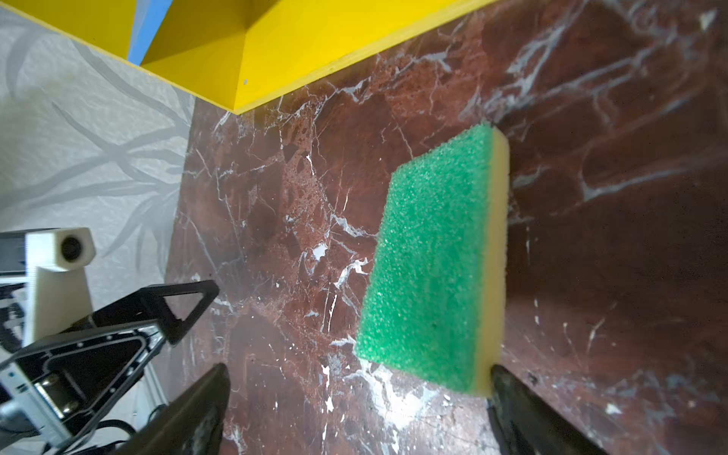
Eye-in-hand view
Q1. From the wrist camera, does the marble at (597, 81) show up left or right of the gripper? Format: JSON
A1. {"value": "right"}

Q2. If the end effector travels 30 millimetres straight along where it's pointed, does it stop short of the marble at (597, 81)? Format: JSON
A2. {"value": true}

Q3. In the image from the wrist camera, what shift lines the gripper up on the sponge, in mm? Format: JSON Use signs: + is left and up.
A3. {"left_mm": -30, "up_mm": 7}

